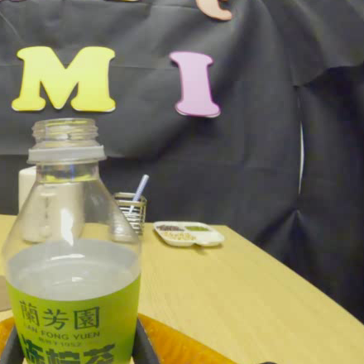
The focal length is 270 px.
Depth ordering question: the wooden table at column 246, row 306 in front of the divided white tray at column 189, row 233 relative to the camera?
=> Yes.
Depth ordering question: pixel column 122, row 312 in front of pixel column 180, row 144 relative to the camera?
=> Yes.
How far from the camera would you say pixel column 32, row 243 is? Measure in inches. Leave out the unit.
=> 3.4
